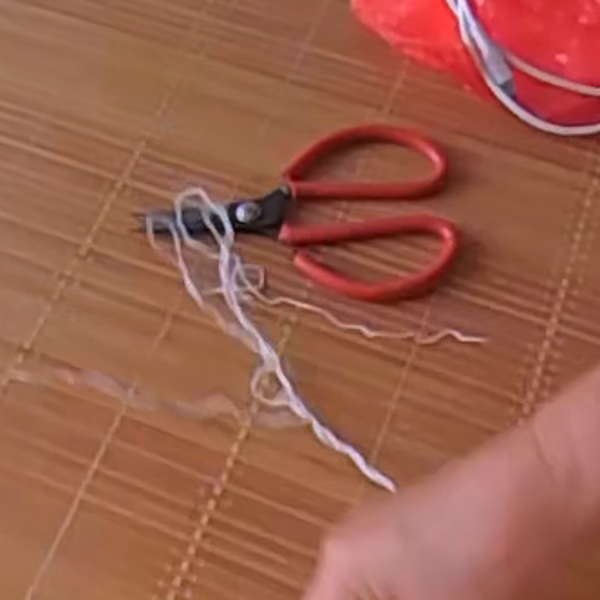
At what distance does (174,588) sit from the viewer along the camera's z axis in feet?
1.513

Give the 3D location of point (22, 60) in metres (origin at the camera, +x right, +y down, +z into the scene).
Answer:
(-0.152, -0.131, 0.590)

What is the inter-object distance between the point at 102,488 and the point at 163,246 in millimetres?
122

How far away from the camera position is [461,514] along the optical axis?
35.0 cm

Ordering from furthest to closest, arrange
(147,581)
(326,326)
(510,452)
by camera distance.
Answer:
(326,326), (147,581), (510,452)

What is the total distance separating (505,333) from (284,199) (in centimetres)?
12.6

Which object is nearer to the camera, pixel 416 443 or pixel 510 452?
pixel 510 452

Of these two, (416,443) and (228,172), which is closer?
(416,443)

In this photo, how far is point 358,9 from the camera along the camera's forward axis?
59.5 cm

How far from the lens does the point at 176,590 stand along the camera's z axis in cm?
46.1

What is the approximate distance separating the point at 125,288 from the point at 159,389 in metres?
0.058

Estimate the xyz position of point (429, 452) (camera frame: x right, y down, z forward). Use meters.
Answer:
(0.057, 0.067, 0.485)

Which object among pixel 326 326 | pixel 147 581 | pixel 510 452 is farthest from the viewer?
pixel 326 326

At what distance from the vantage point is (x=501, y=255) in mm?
527

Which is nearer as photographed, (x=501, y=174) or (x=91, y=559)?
(x=91, y=559)

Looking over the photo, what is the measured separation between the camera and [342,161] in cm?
55.3

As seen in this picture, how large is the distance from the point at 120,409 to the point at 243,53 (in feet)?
0.690

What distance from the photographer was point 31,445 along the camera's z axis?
49.3cm

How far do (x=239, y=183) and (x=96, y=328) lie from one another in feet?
0.349

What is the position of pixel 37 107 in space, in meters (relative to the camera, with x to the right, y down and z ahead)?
(-0.140, -0.103, 0.576)

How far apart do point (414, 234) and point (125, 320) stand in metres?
0.146

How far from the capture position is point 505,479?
0.351 meters

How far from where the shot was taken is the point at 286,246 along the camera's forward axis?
53.1 centimetres
